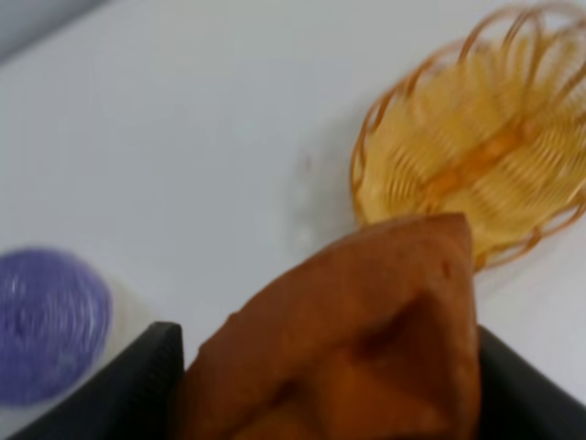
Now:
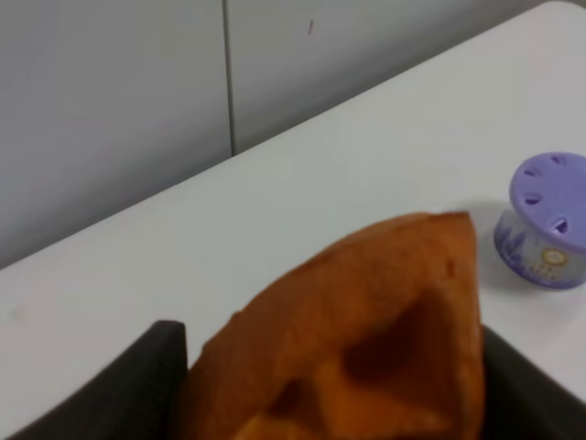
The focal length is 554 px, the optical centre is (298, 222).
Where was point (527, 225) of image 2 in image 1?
out of view
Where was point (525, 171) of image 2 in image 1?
out of view
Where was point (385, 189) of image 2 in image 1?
out of view
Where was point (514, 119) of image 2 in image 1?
out of view
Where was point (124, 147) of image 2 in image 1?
out of view
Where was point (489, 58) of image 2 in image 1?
out of view
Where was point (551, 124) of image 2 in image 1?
out of view
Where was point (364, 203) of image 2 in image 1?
out of view
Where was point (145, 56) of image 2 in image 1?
out of view
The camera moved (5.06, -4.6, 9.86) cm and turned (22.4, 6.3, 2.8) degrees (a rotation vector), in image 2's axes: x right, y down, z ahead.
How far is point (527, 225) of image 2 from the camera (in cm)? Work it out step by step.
In image 1: out of view, so can't triangulate
Estimated depth ≈ 33.0 cm
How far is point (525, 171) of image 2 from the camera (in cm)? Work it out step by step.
In image 1: out of view, so can't triangulate
Estimated depth ≈ 34.6 cm
